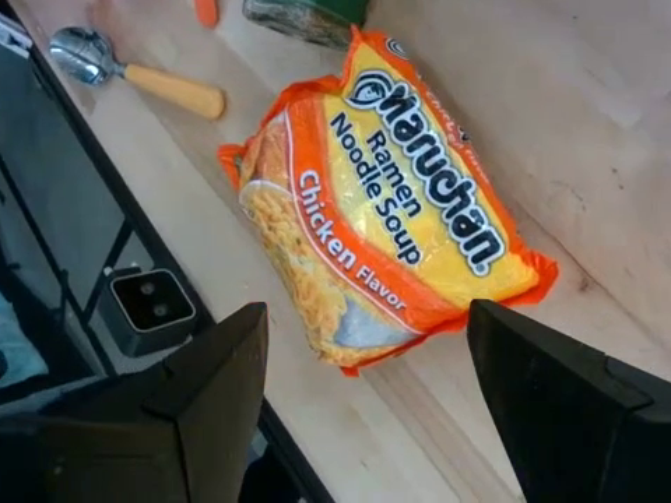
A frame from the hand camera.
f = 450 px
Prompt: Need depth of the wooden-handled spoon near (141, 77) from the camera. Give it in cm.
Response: 31.2 cm

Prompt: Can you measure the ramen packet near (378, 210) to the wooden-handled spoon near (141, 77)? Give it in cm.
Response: 22.5 cm

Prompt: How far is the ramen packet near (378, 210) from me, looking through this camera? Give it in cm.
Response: 18.2 cm

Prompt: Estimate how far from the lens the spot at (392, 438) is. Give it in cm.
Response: 23.2 cm

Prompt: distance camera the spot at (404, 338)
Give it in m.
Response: 0.189 m

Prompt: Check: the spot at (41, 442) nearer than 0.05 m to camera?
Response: yes

